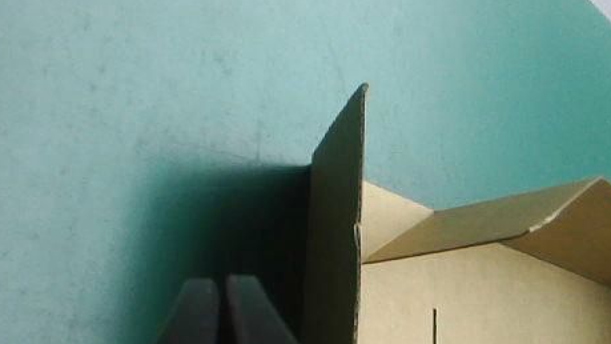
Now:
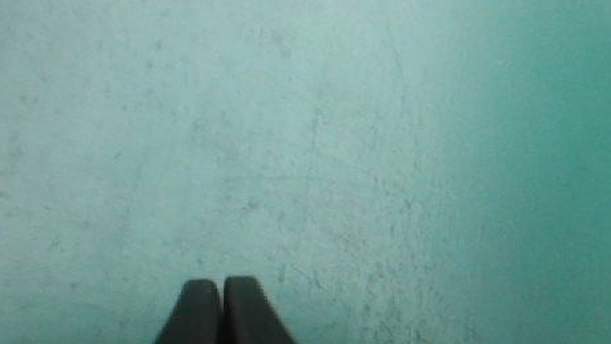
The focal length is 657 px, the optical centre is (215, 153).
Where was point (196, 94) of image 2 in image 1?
[140, 112]
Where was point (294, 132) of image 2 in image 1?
[238, 144]
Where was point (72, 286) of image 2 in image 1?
[22, 291]
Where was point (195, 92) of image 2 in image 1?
[138, 110]
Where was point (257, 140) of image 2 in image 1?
[201, 153]
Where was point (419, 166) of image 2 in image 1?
[365, 171]
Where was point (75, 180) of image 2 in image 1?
[23, 195]
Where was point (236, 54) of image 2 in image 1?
[178, 73]
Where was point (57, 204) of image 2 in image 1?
[6, 217]
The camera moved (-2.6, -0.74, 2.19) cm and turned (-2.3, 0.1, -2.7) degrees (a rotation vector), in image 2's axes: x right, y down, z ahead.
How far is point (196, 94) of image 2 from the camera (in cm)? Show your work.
In image 1: (140, 112)
Lens distortion: small
With the camera's turn undone = (140, 112) rotated by (2.3, -0.1, 2.7) degrees = (141, 82)
Parallax in x = 141 − 196 = -55 px
Pixels from centre = 141 − 215 = -74 px
Depth = (focal length × move right − pixels from centre × move ahead) ÷ parallax = (657 × (-2.6) − (-74) × 2.19) ÷ (-55) = (-1708.2 − (-162.06)) ÷ (-55) = -1546.14 ÷ (-55) = 28.1 cm
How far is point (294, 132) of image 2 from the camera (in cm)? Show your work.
In image 1: (238, 144)
Lens distortion: small
With the camera's turn undone = (238, 144) rotated by (2.3, -0.1, 2.7) degrees = (238, 119)
Parallax in x = 238 − 294 = -56 px
Pixels from centre = 238 − 215 = 23 px
Depth = (focal length × move right − pixels from centre × move ahead) ÷ parallax = (657 × (-2.6) − 23 × 2.19) ÷ (-56) = (-1708.2 − 50.37) ÷ (-56) = -1758.57 ÷ (-56) = 31.4 cm
